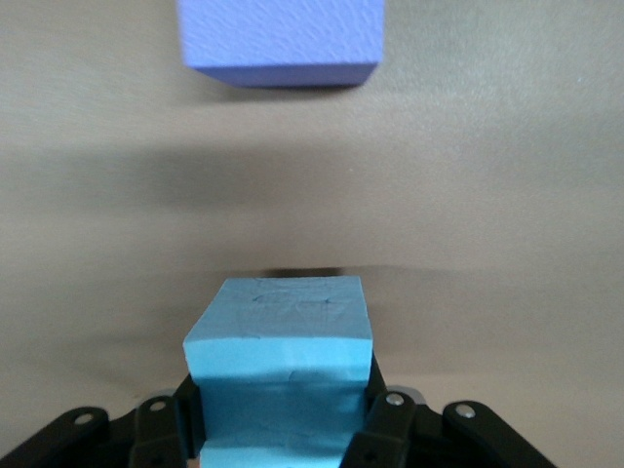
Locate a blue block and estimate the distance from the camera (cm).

column 279, row 331, 12cm

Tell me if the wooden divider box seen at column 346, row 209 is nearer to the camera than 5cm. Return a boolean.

wooden divider box not found

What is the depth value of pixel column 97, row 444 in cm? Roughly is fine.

approximately 11cm

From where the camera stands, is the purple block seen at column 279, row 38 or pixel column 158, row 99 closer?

the purple block seen at column 279, row 38

